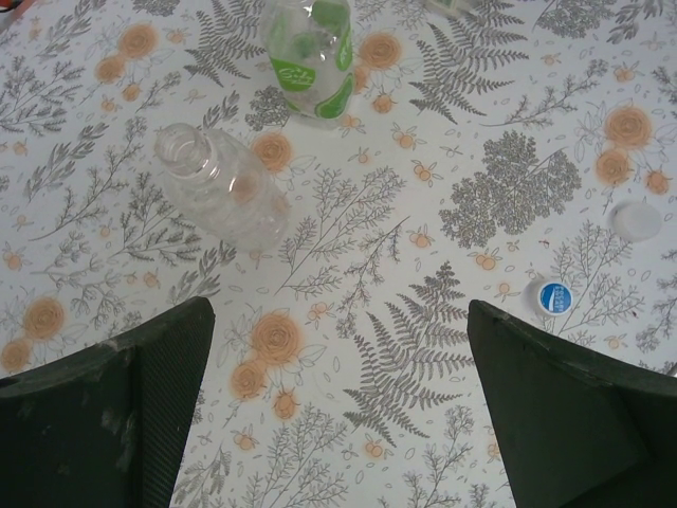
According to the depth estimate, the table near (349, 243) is thirty-seven centimetres from the camera.
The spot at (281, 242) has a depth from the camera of thirty-eight centimetres.
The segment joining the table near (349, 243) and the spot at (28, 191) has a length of thirty-three centimetres.
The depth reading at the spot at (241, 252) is thirty-eight centimetres.
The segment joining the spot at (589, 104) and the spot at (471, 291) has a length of twenty-one centimetres.
